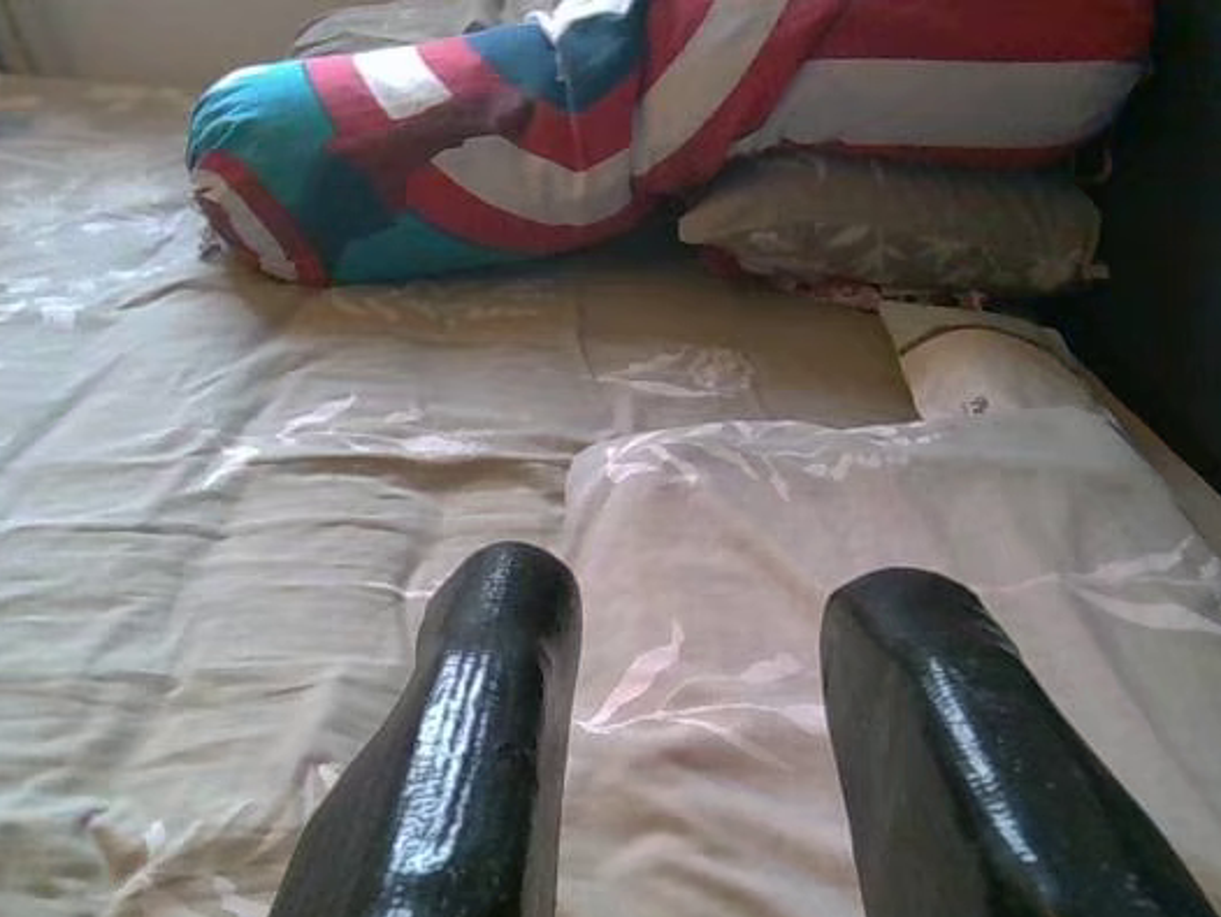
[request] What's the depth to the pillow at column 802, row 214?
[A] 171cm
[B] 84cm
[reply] [B] 84cm
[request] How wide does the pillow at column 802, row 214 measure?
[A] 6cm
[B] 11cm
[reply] [B] 11cm
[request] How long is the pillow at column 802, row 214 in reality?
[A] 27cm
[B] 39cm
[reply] [B] 39cm
